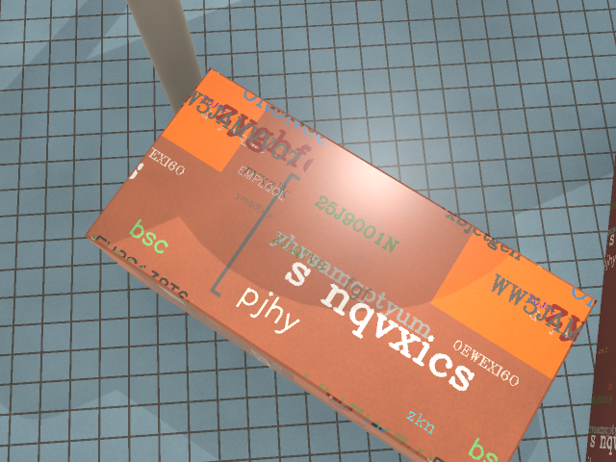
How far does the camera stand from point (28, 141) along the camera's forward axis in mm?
286

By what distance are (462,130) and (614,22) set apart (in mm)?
85

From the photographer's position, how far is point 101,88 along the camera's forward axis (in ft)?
0.96

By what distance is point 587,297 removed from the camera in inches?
7.83

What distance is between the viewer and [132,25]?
30.0 centimetres

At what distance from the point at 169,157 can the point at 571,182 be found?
0.541 feet

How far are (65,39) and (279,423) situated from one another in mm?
182

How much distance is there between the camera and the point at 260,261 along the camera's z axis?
0.20 metres

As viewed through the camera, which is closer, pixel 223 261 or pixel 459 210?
pixel 223 261

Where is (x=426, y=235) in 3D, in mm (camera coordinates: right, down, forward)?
(34, 1, 203)

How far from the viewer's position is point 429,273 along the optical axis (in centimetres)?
20.0

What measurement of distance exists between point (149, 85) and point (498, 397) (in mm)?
188

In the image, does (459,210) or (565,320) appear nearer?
(565,320)

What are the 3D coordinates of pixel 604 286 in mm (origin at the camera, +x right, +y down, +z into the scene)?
(114, 21, 269)

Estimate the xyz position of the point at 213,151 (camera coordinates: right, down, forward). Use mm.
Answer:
(-28, -24, 209)

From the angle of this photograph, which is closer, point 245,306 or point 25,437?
point 245,306

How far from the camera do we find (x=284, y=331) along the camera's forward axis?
0.642 feet

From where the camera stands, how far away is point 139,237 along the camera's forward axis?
0.20 meters

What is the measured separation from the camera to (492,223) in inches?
10.97

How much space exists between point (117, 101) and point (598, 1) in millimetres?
210
